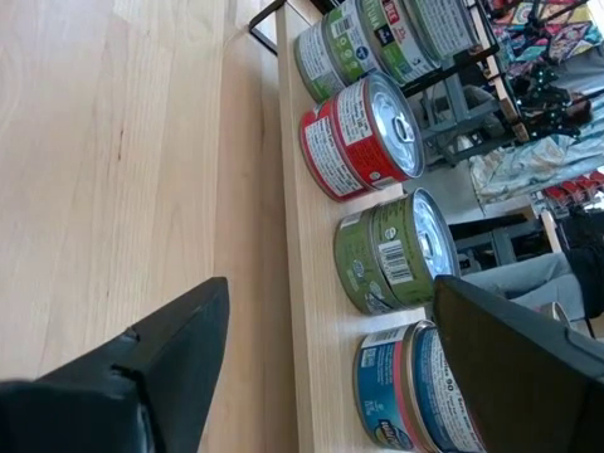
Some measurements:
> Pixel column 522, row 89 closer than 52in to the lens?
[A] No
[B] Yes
A
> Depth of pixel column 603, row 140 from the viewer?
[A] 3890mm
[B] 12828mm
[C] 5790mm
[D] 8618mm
A
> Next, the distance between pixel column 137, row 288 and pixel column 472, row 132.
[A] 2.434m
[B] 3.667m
B
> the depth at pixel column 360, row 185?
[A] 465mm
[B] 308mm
B
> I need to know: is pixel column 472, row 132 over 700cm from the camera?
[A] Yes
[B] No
B
